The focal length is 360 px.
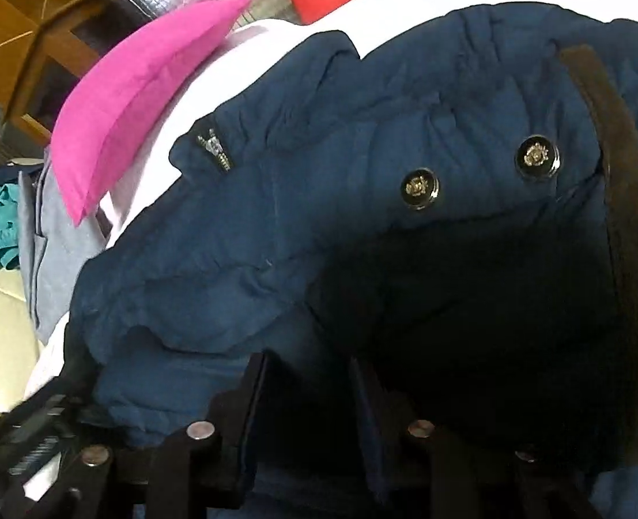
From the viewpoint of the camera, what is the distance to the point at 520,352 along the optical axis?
86 millimetres

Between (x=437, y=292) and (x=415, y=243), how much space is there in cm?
1.7

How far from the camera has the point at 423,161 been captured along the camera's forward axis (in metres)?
0.110

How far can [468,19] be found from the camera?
0.494ft

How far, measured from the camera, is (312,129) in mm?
185

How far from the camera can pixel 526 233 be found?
0.290 ft

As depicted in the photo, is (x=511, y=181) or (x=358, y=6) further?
(x=358, y=6)

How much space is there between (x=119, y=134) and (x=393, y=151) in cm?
45.2

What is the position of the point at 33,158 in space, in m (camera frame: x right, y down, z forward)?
(-0.846, -0.307, 0.771)

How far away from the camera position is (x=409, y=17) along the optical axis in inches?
11.46

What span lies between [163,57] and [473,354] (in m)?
0.505

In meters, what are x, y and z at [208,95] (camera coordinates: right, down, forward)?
(-0.148, -0.224, 0.429)

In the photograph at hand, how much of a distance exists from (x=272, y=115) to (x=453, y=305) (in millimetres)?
176

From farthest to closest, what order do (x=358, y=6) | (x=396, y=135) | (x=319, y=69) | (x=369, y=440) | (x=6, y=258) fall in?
(x=6, y=258) > (x=358, y=6) > (x=319, y=69) > (x=396, y=135) > (x=369, y=440)

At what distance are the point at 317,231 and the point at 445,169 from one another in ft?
0.182

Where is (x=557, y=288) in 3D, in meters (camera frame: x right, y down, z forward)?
(0.066, 0.007, 0.082)

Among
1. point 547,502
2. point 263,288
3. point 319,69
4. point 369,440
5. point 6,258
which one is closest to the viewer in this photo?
point 547,502

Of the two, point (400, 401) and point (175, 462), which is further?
point (400, 401)

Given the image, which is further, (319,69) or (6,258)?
(6,258)

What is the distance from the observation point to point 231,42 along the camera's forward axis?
462 mm

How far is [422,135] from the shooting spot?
0.375 ft

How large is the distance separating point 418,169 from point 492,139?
0.089ft

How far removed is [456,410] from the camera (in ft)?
0.313
